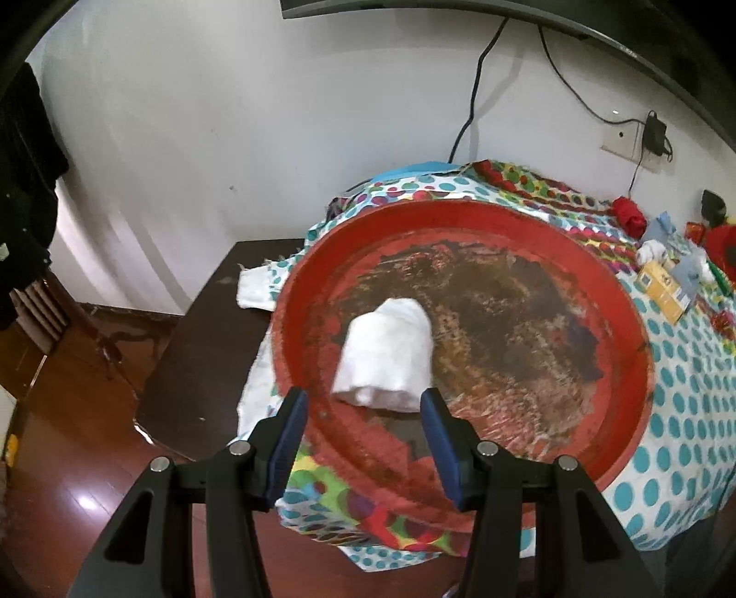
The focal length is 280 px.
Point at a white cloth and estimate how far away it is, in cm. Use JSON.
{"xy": [384, 368], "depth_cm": 16.0}
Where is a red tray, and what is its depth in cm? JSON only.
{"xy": [543, 358], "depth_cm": 19.7}
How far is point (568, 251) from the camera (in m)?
0.249
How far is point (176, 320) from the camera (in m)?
1.006
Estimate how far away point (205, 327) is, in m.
0.454
